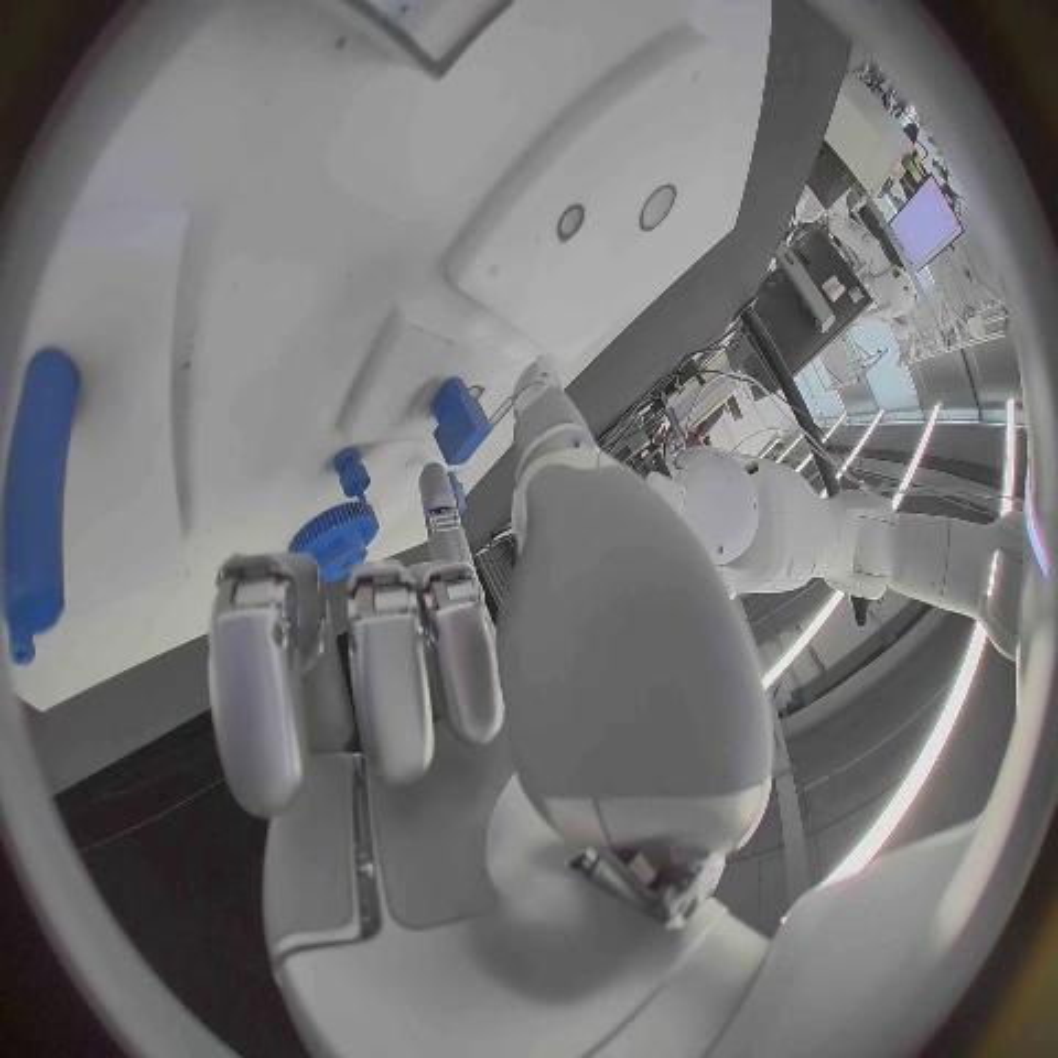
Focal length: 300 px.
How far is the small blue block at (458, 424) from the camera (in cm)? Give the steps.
True size ≈ 2.7 cm
Endpoints: (441, 390), (472, 452)
Size in pixels = √((472 − 441)² + (452 − 390)²) = 69 px
Distance from the camera = focal length × true size ÷ size in pixels = 300 × 2.7 ÷ 69 = 11.7 cm
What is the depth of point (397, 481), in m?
0.18
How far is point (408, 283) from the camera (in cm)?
7.9
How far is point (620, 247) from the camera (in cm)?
11.0
